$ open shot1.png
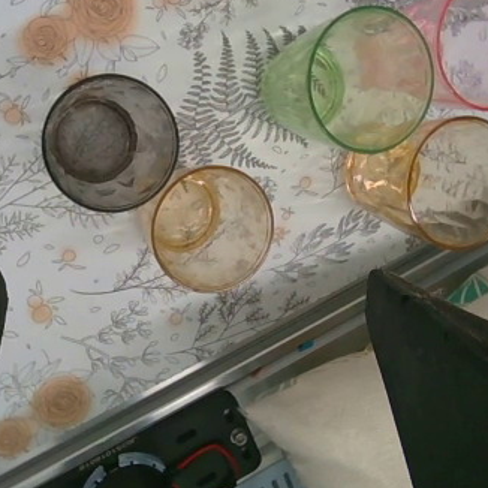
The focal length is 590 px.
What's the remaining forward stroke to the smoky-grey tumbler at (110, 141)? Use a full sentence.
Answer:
Along the gripper's pointing direction, the smoky-grey tumbler at (110, 141) lies ahead of the fingertips by 0.200 m.
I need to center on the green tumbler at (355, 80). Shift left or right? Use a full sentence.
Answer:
To bring the tool in line with the green tumbler at (355, 80), nudge it right.
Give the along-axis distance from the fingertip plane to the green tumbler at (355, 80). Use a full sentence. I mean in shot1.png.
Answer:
The fingertips would come level with the green tumbler at (355, 80) after a forward move of 0.258 m.
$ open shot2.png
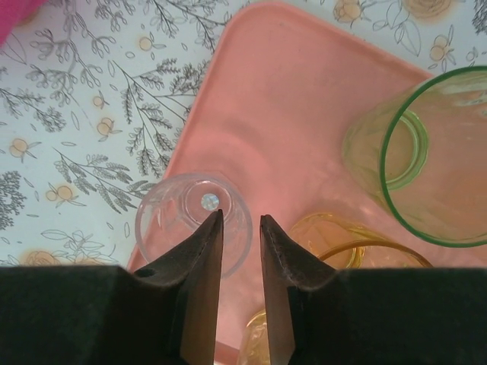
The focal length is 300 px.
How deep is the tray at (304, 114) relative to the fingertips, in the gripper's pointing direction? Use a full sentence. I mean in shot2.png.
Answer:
The along-axis distance from the fingertips to the tray at (304, 114) works out to 0.098 m.
